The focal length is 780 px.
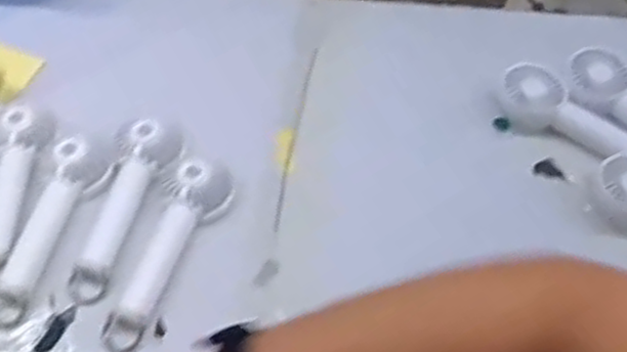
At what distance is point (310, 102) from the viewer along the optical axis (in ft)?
2.222

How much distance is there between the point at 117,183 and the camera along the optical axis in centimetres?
62.2

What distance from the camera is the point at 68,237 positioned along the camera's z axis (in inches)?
23.81

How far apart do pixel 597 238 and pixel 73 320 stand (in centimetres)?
39.8

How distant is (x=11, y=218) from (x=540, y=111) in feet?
1.411

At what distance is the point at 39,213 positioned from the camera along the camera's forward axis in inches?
24.15

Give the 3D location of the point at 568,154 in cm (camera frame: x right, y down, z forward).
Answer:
(20.7, -1.8, 63.3)

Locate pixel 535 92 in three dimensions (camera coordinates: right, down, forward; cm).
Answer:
(18.4, -6.9, 64.4)

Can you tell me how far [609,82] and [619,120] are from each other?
1.46 inches

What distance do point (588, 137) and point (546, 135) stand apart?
1.30 inches

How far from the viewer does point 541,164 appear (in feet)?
2.086

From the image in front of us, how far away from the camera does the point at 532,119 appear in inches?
25.35

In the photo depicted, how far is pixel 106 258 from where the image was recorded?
593 mm

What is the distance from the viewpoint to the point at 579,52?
2.188 feet

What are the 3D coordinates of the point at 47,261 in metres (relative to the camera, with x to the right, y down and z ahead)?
(-0.198, 0.063, 0.592)

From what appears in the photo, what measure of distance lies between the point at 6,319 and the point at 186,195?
156mm

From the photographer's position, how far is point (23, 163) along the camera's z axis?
638mm
